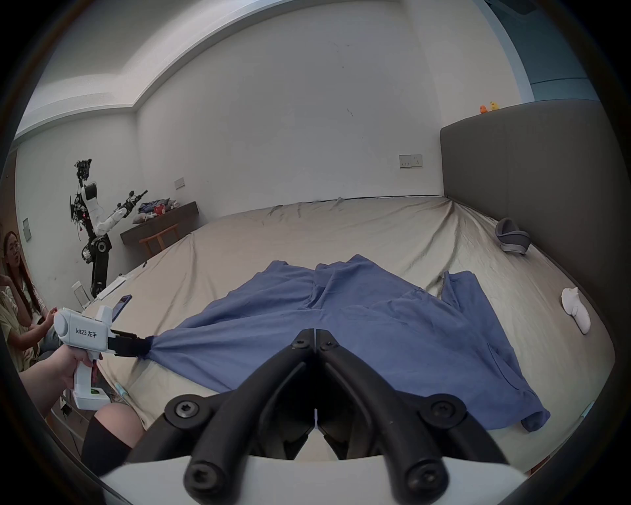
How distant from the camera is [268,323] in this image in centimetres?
33.1

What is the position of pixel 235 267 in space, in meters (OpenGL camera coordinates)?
(-0.276, -0.049, -0.601)

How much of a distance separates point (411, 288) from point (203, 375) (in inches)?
16.83

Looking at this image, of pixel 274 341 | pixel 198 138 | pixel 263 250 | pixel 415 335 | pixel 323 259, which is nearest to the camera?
pixel 415 335

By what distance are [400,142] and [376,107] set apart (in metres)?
0.309

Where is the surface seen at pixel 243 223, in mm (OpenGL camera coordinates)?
(-484, 200, -1185)

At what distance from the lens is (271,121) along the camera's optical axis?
3.915 feet

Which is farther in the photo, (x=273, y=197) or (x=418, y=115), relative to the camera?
(x=273, y=197)

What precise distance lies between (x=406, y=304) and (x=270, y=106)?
1.574 metres

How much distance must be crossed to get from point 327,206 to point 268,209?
52.1 centimetres

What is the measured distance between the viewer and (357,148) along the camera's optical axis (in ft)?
3.870

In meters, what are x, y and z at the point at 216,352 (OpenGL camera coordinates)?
(-0.183, -0.182, -0.280)

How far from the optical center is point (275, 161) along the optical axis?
134.1 centimetres

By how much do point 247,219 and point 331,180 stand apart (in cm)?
67.6

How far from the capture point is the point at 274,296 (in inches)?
16.22

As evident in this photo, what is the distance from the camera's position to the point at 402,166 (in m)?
1.164

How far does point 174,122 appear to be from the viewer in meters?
1.268

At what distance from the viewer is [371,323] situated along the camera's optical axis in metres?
0.289

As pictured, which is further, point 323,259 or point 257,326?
point 323,259

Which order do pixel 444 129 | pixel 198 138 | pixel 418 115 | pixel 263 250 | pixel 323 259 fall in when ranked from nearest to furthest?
pixel 323 259, pixel 263 250, pixel 444 129, pixel 418 115, pixel 198 138

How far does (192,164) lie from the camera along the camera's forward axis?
146.3 cm

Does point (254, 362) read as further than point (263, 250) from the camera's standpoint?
No

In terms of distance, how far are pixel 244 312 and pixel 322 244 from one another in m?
0.365
